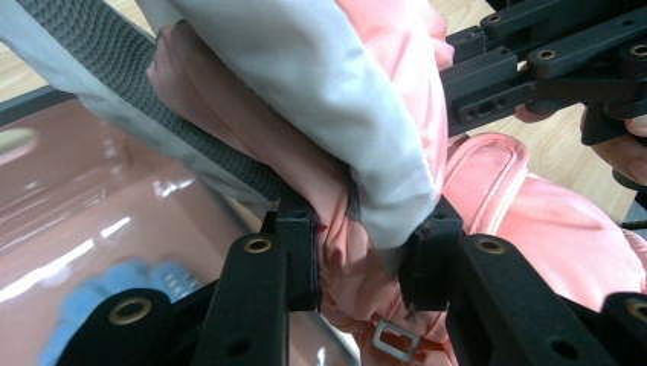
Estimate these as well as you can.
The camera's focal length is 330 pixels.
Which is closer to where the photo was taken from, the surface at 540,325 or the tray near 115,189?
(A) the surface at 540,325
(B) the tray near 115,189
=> A
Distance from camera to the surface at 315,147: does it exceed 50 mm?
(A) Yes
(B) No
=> A
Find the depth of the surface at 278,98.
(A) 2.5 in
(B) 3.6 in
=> A
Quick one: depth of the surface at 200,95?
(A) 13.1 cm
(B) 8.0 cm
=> B
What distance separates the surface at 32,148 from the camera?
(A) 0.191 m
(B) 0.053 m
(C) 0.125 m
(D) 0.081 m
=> A
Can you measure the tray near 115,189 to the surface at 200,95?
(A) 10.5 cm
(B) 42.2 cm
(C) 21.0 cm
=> C
